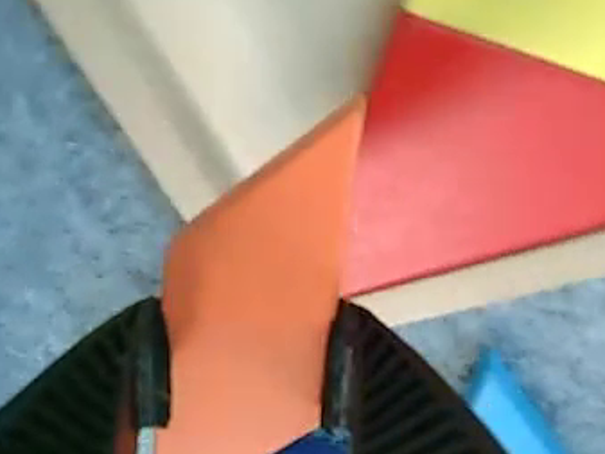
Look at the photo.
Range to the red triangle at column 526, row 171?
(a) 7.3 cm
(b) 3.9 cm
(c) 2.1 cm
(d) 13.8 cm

(d) 13.8 cm

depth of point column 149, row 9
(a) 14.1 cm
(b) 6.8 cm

(a) 14.1 cm

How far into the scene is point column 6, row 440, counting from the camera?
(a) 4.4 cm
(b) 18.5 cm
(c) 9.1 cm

(c) 9.1 cm

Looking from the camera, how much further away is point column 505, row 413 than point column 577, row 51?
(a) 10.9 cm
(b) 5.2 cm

(b) 5.2 cm

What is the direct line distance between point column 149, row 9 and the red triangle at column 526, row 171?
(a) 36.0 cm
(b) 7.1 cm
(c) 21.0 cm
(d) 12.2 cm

(b) 7.1 cm

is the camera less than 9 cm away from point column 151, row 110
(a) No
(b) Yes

(a) No

